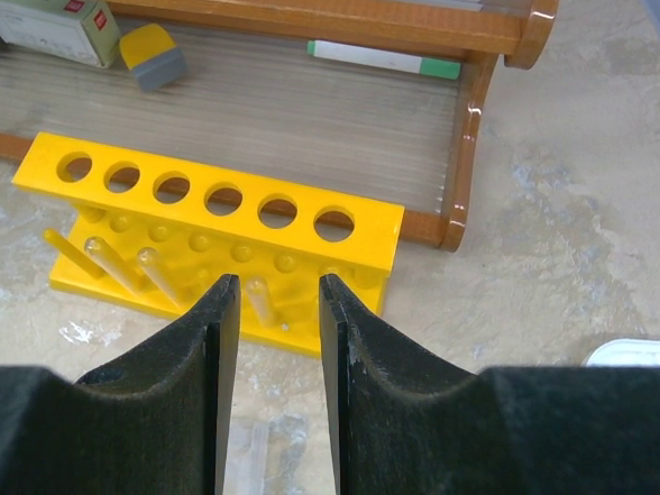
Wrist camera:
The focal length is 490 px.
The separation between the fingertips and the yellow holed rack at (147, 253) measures 134 mm.
